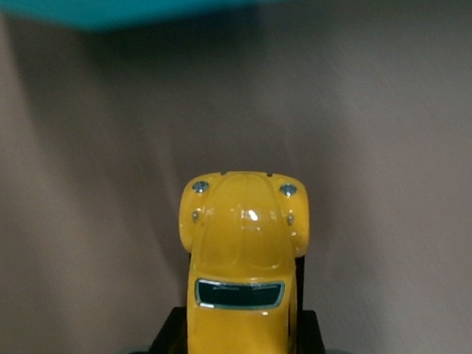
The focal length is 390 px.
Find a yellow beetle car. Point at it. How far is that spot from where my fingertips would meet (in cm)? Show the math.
Where the fingertips would meet: pixel (243, 345), depth ≈ 16.4 cm
Yellow beetle car: pixel (243, 295), depth ≈ 12.8 cm
Forward = object depth − fingertip depth = 12.8 − 16.4 = -3.6 cm
Right of the fingertips ≈ 0.2 cm
Down from the fingertips ≈ -3.0 cm
Total distance = √(forward² + right² + down²) = √((-3.6)² + 0.2² + (-3.0)²) = 4.7 cm
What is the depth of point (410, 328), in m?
0.182
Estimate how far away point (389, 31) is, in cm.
15.6
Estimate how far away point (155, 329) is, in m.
0.192
